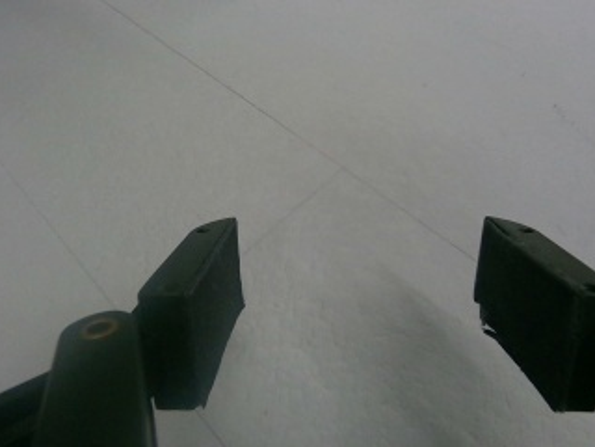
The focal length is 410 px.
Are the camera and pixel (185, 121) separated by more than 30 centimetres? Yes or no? No
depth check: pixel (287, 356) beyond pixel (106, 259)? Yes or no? No
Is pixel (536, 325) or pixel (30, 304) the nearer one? Looks like pixel (536, 325).
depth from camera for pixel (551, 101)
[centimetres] I'd estimate 17.1 centimetres.
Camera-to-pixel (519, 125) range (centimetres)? 16.5 centimetres from the camera.
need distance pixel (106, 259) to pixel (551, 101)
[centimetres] They're about 19.3 centimetres apart.
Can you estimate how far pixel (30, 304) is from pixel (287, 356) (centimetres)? 8.9 centimetres
